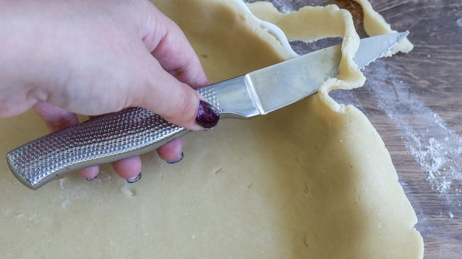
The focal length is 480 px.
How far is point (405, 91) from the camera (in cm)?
31.3
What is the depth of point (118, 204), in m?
0.265
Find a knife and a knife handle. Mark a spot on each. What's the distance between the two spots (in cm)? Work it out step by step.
Knife: pixel (160, 132), depth ≈ 24.1 cm
Knife handle: pixel (95, 142), depth ≈ 23.7 cm
Offset across the image ≈ 3.2 cm
Depth offset = 24.1 - 23.7 = 0.4 cm
Straight-line distance = √(offset across the image² + depth offset²) = √(3.2² + 0.4²) = 3.2 cm
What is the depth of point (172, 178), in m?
0.271
